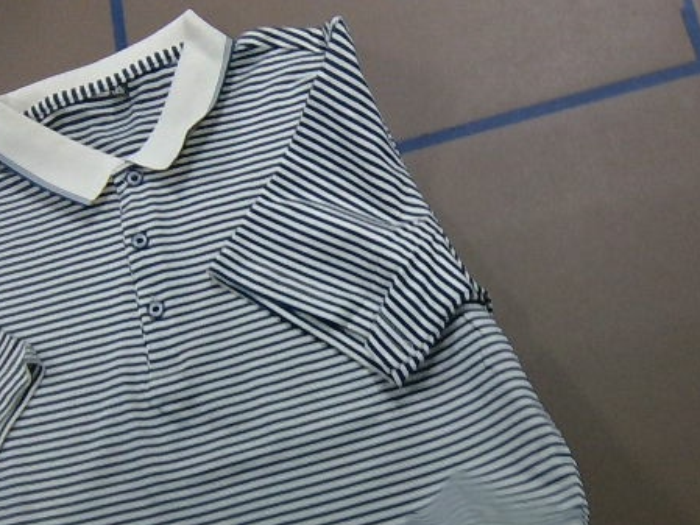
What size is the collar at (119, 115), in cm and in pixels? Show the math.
Actual size ≈ 16.9 cm
Endpoints: (10, 165), (224, 68)
Apparent size = sqrt((224 - 10)^2 + (165 - 68)^2) = 235 px
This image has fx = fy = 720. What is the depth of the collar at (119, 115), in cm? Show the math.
Distance = focal length * actual size / apparent size = 720 * 16.9 / 235 = 51.8 cm
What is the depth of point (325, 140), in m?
0.48
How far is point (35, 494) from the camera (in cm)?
43.6
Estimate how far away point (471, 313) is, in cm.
42.5
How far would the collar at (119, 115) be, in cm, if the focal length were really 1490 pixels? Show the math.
Distance = focal length * actual size / apparent size = 1490 * 16.9 / 235 = 107.2 cm
